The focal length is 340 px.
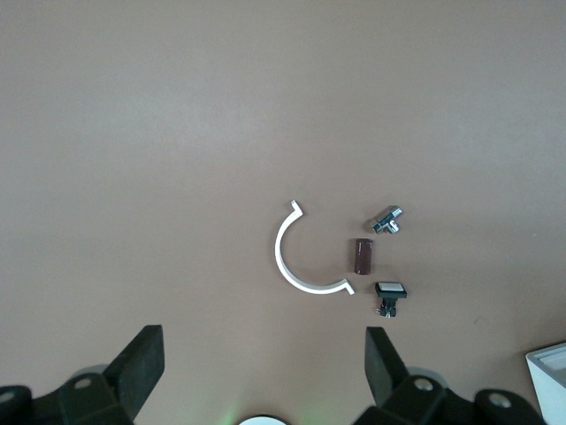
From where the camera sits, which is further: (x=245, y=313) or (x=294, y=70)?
(x=245, y=313)

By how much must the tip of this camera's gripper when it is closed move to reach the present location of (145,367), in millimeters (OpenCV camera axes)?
(-44, -3, -31)

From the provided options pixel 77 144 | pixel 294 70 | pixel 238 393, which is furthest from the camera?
pixel 238 393

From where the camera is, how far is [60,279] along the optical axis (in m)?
0.67

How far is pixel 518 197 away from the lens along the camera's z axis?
60.1 cm

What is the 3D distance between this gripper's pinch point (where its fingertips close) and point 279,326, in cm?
52.0

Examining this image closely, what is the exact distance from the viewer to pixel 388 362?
4.66 inches

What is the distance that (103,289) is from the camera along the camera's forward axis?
668mm

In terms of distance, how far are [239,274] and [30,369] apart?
48.9 centimetres

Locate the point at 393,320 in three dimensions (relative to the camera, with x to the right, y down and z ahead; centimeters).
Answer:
(20.5, 19.7, 64.8)

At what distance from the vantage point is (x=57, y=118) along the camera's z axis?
62.0cm

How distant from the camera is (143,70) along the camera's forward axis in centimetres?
60.0

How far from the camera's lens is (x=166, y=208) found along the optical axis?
63.7cm

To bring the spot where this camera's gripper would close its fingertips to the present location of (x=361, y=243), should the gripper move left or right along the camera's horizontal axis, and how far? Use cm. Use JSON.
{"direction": "right", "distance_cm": 14.3}

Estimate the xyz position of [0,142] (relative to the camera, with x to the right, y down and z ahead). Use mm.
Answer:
(-530, -138, 632)

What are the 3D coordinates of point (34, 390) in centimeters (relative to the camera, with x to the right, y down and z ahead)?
(-52.5, 36.4, 71.0)

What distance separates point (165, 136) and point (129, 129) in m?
0.07

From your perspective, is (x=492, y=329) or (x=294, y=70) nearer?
(x=294, y=70)

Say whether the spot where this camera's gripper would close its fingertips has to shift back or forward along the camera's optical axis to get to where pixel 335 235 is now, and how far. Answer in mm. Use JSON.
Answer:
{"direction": "forward", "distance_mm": 464}

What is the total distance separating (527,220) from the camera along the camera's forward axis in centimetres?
60.7

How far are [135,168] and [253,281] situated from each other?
30.1cm

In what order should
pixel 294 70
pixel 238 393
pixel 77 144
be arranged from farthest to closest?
pixel 238 393 → pixel 77 144 → pixel 294 70

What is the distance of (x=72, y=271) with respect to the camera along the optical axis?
2.183 feet

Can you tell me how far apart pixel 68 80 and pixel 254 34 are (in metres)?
0.34

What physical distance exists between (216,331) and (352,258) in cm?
30.0

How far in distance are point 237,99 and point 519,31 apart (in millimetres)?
482

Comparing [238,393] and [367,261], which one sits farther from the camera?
[238,393]
